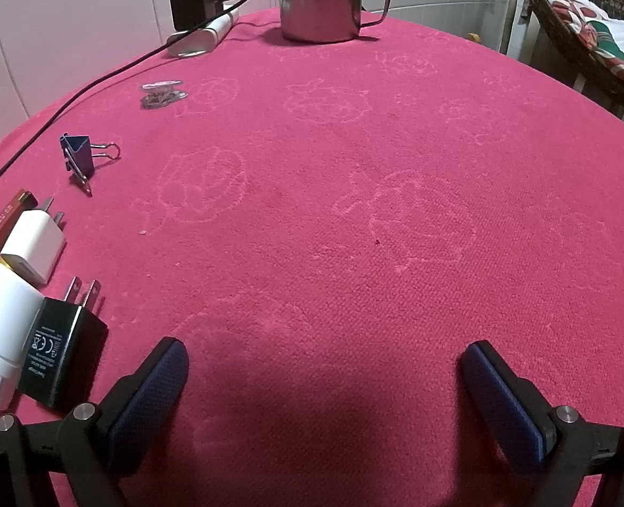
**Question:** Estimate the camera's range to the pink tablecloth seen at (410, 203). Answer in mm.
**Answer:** 154 mm

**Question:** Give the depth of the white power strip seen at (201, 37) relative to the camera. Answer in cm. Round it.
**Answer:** 28 cm

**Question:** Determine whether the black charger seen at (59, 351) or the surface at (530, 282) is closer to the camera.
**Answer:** the black charger seen at (59, 351)

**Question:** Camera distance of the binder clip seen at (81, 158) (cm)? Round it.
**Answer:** 16 cm

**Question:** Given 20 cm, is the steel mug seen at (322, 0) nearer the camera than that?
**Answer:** no

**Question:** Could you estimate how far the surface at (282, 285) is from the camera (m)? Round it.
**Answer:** 0.13 m

